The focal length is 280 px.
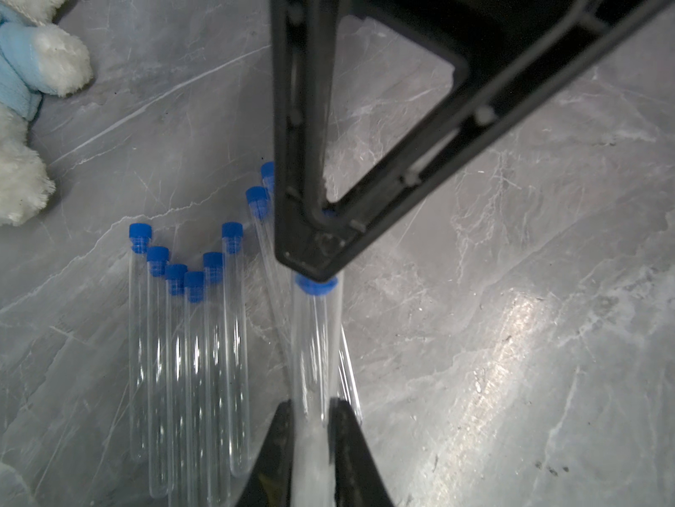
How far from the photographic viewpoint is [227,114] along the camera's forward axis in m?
0.24

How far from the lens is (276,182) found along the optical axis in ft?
0.23

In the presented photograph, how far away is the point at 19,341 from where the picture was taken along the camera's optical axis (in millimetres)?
215

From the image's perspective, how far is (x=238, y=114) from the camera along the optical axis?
9.54 inches

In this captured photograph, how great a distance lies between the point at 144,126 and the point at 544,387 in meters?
0.36

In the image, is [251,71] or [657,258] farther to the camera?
[251,71]

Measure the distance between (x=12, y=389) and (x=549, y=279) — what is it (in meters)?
0.40

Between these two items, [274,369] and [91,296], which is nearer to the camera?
[274,369]

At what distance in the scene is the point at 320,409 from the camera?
0.08m

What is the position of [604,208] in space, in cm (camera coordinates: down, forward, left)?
(-2.8, 19.8, -17.8)

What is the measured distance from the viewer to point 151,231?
0.729 ft

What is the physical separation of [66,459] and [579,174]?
41.0 centimetres

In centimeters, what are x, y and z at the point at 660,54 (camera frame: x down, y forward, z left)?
(-13.5, 21.7, -23.3)

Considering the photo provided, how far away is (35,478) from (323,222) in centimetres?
29.1

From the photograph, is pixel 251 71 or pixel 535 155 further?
pixel 251 71

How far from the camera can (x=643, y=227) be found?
0.636ft

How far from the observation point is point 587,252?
19.3cm

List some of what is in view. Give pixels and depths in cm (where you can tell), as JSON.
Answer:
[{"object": "clear test tube", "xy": [313, 342]}, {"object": "blue stopper", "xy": [176, 277], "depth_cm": 20.4}]
